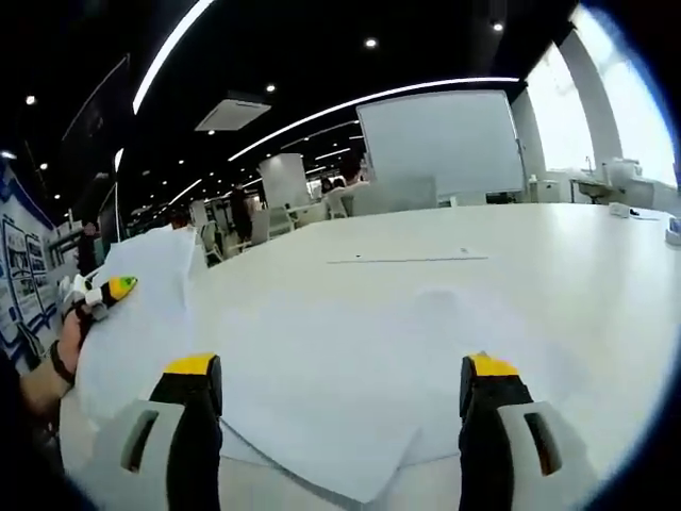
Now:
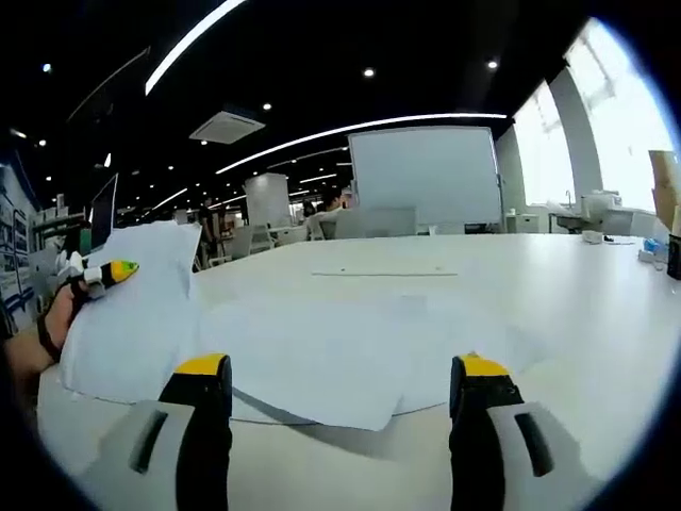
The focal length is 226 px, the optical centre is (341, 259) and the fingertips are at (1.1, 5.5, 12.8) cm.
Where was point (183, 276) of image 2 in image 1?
[179, 287]
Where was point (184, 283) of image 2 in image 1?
[180, 295]
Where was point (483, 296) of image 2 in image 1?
[511, 289]
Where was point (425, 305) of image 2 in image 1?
[446, 300]
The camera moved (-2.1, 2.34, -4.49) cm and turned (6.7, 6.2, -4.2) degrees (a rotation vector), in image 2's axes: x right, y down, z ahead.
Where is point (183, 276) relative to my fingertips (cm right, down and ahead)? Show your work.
In image 1: (179, 287)
Lens distortion: too large to triangulate
Depth: about 24.8 cm
Right of the camera: about -21.1 cm
Down from the camera: about 2.3 cm
From the fingertips = (right, down, depth) - fingertips = (-21.1, 2.3, 24.8) - (1.1, 5.5, 12.8) = (-22.2, -3.2, 12.0) cm
Would closing now pinch that exact spot? no
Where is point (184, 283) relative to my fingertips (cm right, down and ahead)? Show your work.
In image 1: (180, 295)
Lens distortion: too large to triangulate
Depth: about 24.1 cm
Right of the camera: about -20.4 cm
Down from the camera: about 3.2 cm
From the fingertips = (right, down, depth) - fingertips = (-20.4, 3.2, 24.1) - (1.1, 5.5, 12.8) = (-21.5, -2.3, 11.3) cm
Would closing now pinch that exact spot? no
